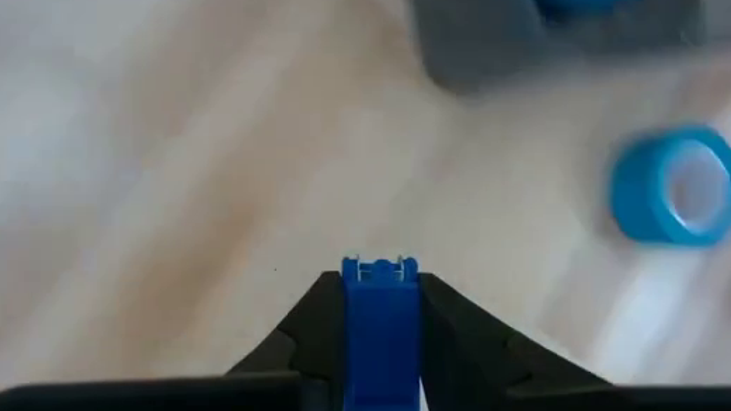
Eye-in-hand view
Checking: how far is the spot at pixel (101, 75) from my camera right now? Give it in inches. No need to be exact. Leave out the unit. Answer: 6
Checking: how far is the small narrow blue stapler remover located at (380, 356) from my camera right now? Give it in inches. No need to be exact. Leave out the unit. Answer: 3
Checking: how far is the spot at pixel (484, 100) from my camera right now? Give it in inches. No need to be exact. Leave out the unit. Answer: 9
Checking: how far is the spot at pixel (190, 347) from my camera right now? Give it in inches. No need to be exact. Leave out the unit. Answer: 7
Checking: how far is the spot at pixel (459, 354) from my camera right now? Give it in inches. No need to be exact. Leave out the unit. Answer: 3
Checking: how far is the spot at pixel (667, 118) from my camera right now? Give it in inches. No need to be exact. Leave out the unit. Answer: 10
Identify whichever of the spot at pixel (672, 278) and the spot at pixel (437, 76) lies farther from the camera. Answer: spot at pixel (672, 278)
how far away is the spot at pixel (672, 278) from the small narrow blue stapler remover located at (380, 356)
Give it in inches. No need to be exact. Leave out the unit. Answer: 9
